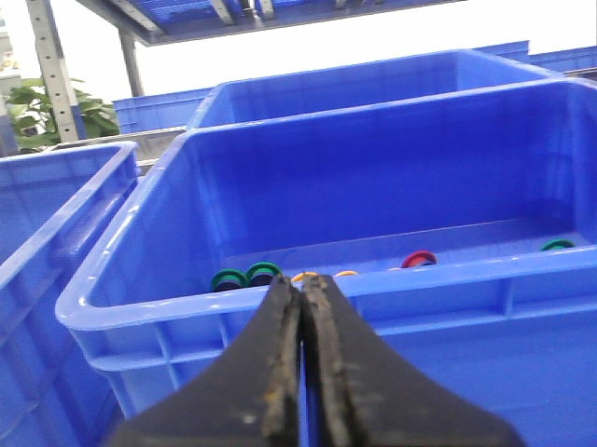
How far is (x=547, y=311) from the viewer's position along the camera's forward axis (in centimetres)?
21.3

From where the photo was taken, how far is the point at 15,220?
0.53 metres

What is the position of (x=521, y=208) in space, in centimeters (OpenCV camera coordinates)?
(26.1, 0.6, 54.0)

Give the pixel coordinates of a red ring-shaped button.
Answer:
[418,259]

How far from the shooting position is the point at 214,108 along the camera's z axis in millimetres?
663

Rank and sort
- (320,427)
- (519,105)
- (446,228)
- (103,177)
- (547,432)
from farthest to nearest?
(446,228), (519,105), (103,177), (547,432), (320,427)

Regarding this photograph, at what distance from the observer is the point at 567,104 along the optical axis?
1.565ft

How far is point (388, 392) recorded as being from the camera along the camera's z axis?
6.4 cm

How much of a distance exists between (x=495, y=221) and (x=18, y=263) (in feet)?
1.59

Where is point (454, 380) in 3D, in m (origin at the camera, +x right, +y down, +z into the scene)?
(0.080, 0.092, 0.237)

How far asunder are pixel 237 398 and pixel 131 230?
0.26 metres

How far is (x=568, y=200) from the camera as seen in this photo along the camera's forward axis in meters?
0.51

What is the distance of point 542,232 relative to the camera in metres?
0.52

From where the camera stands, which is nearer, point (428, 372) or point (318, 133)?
point (428, 372)

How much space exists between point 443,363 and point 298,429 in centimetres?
17.6

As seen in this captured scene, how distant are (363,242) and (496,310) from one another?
12.95 inches

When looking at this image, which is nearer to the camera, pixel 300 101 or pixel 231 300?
pixel 231 300

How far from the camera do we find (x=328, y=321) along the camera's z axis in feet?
0.29
